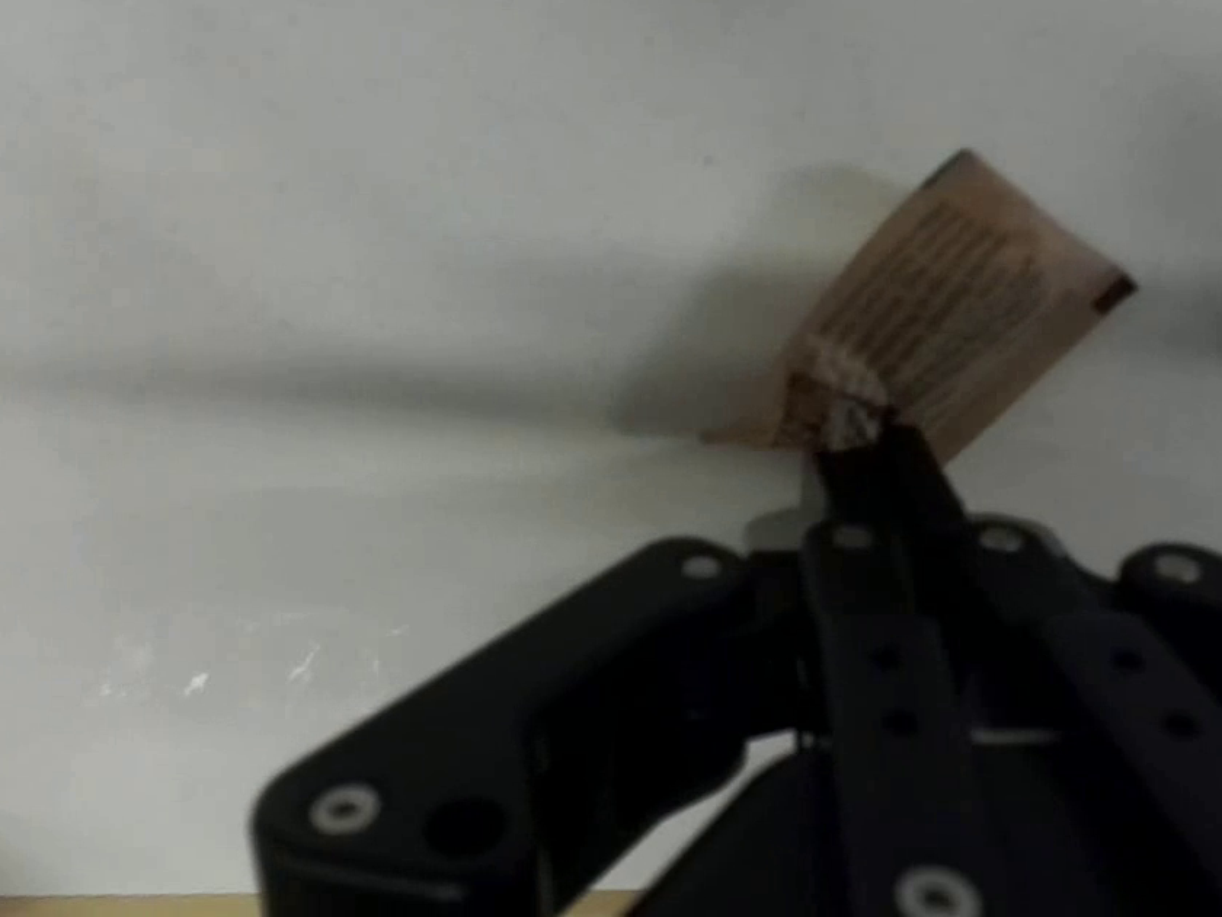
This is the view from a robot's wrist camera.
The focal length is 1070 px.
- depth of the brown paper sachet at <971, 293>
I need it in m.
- Roughly 0.155m from the viewpoint.
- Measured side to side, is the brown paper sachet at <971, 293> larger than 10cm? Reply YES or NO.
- NO
